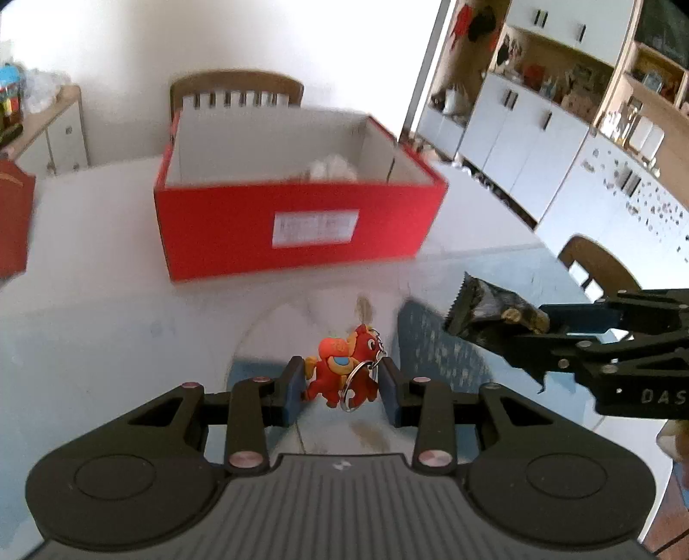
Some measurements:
Seen from the camera, which is farther off, the point at 234,297 or the point at 404,390? Answer: The point at 234,297 is farther.
Seen from the camera, which is farther off, the point at 596,207 or the point at 91,233? Answer: The point at 596,207 is farther.
Seen from the camera, which is farther off, the point at 567,140 or the point at 358,218? Answer: The point at 567,140 is farther.
For this image, determine the depth of the point at 405,320. Report lengths in centimeters. Answer: Its depth is about 31.6 centimeters.
